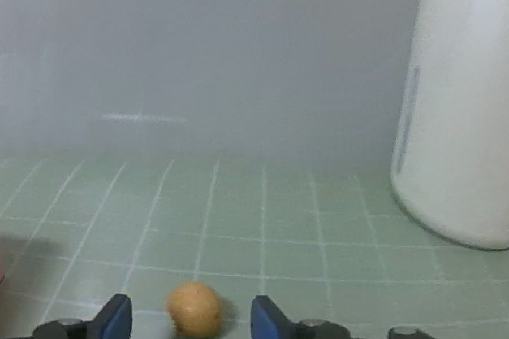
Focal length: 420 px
To keep the tall cream jug in view, which half of the photo should you cover, the left or right?
left
If the robot was trying to centre the tall cream jug, did its aim overshoot to the left?
yes
Which of the tall cream jug or the small round tan fruit at [195, 308] sits with a smaller gap to the image's upper border?
the tall cream jug
